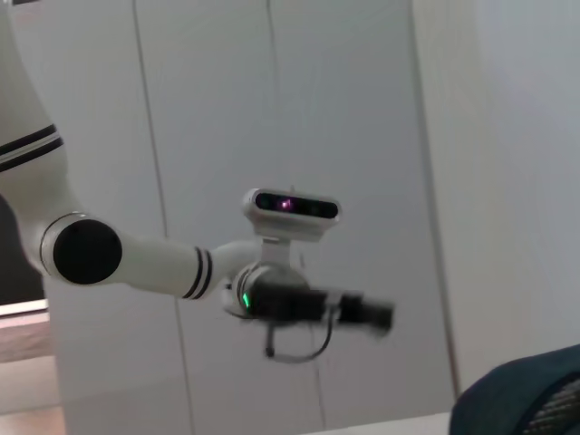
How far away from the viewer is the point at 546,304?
93.2 centimetres

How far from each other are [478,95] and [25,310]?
5.466 metres

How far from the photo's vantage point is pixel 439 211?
1405mm

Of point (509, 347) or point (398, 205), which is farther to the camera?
point (398, 205)

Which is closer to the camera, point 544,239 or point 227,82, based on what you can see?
point 544,239

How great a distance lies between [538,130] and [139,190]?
42.37 inches

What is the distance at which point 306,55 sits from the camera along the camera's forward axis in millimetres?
1449

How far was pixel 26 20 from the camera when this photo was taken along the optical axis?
1519mm

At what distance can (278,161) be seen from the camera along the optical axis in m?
1.499

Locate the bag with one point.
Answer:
(526, 399)

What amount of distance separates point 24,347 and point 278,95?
4.559 m

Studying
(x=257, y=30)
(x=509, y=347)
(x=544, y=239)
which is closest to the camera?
(x=544, y=239)

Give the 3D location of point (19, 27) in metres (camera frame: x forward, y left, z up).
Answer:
(1.521, 0.760, 0.527)

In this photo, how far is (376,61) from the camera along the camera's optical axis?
55.95 inches

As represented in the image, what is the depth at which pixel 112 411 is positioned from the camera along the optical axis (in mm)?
1619

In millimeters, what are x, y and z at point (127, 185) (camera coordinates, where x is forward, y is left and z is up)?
(1548, 474, 96)

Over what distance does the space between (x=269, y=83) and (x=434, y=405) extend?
3.242 ft

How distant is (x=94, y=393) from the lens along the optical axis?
5.318 ft
